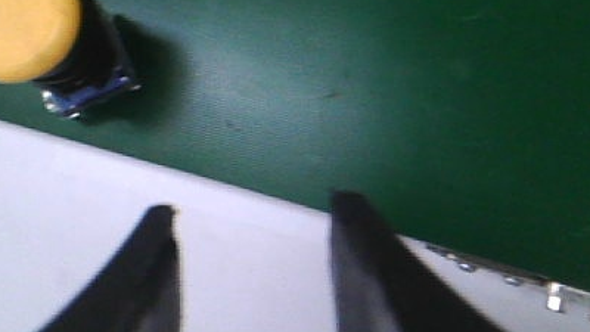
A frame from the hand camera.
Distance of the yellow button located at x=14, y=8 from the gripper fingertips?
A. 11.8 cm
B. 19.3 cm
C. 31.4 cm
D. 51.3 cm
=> A
